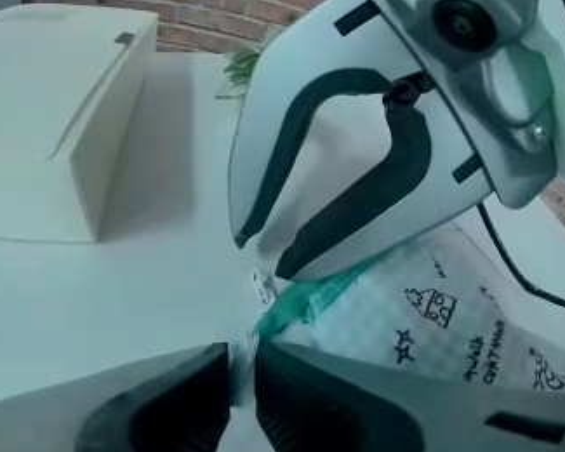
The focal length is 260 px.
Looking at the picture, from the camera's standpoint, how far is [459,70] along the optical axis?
0.280ft

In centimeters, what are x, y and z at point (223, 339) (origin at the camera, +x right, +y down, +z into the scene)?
(-2.6, 5.3, 11.4)

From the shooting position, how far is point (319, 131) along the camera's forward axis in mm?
276

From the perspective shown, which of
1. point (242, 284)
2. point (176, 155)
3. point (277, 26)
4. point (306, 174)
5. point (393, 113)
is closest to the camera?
point (393, 113)

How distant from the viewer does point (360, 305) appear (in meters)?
0.132

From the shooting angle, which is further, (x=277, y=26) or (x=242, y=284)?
(x=277, y=26)

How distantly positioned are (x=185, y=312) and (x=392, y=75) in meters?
0.139

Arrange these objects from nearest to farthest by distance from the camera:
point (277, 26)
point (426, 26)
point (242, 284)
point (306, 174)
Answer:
point (426, 26) → point (242, 284) → point (306, 174) → point (277, 26)

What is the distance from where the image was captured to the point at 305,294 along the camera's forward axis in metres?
0.133

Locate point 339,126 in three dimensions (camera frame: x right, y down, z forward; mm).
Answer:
(71, -119, 305)

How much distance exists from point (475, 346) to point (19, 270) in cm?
23.2

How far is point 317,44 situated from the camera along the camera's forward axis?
9.7cm

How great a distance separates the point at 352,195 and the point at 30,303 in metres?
0.162

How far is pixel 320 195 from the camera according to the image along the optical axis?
20.3cm

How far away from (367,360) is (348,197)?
0.252 ft

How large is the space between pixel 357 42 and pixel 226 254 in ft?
0.397

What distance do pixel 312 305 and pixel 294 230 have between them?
5.7 cm

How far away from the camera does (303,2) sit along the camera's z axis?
55.4cm

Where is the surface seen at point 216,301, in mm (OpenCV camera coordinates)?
(-32, 38, 125)

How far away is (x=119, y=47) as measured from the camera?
0.478ft

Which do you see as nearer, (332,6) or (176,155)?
(332,6)

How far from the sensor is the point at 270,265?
0.149 metres
